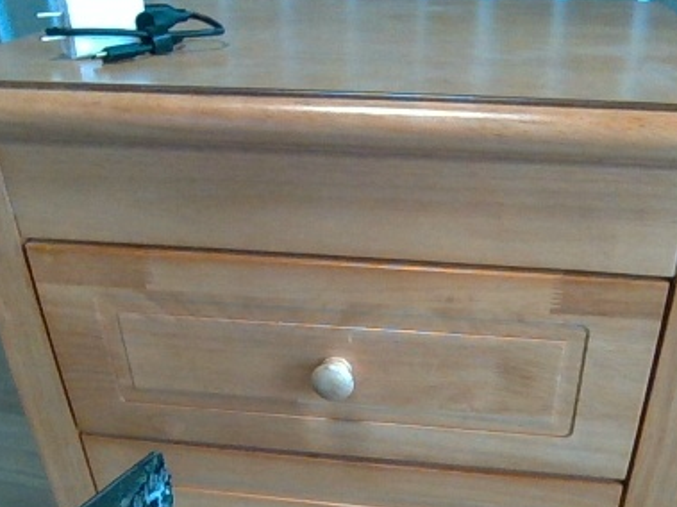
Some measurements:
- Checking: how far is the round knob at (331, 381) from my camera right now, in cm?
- 41.9cm
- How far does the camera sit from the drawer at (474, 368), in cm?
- 42.1cm
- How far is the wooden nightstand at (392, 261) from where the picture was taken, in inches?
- 15.4in
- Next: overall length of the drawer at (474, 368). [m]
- 0.366m
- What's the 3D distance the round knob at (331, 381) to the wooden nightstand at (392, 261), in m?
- 0.082m
